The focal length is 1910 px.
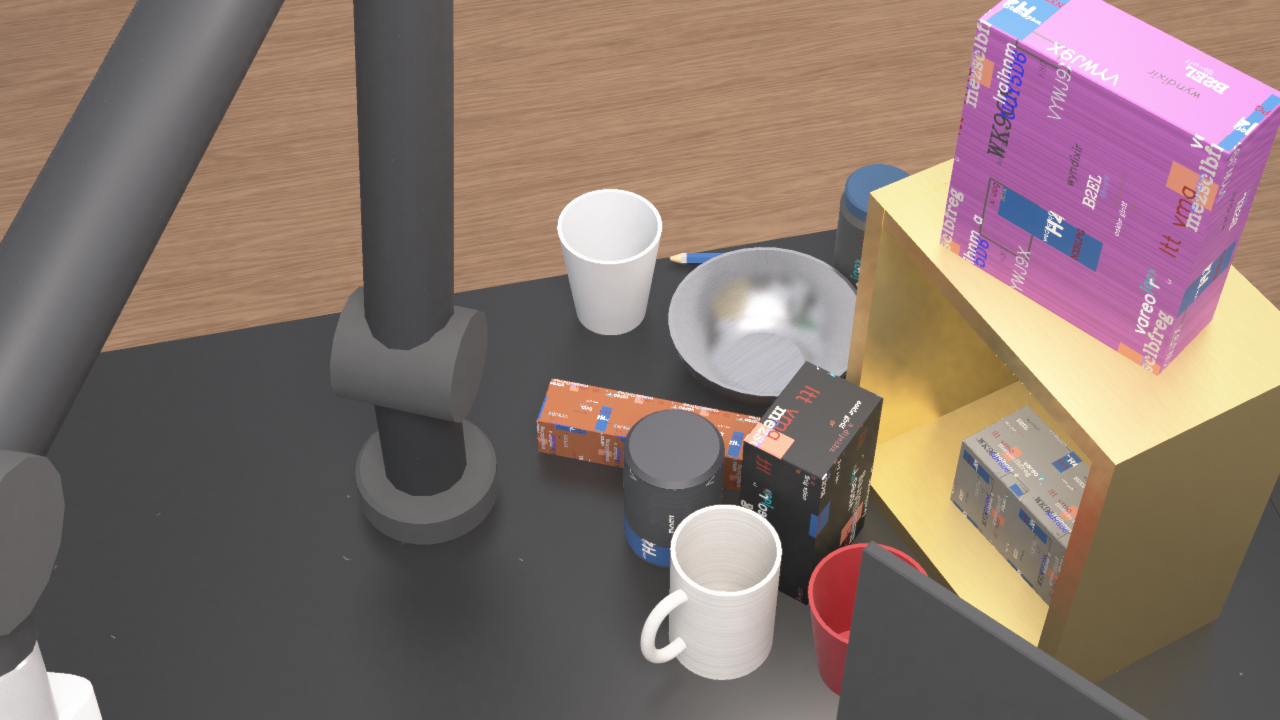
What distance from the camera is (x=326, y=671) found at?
4.572 ft

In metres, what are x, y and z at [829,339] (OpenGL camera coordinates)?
(0.157, 0.017, -1.581)

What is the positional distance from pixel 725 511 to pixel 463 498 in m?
0.22

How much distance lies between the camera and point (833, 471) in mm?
1325

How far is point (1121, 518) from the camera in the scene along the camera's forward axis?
1.21m

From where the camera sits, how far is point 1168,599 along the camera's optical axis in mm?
1346

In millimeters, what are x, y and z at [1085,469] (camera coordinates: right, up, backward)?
(326, -80, -1397)

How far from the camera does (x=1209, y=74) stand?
1.09 m

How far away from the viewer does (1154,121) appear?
107.2cm

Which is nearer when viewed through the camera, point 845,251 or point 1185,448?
point 1185,448

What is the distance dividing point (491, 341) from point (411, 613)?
273 mm

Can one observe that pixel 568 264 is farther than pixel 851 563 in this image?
Yes

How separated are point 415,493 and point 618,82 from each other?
1.84 meters

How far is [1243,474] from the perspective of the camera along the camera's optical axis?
1.26 m

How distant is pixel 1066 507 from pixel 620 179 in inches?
68.94

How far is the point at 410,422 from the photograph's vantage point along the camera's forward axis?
138.5 cm

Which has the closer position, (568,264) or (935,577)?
(935,577)

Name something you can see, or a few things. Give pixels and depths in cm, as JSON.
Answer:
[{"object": "can", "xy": [668, 478], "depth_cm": 137.1}]
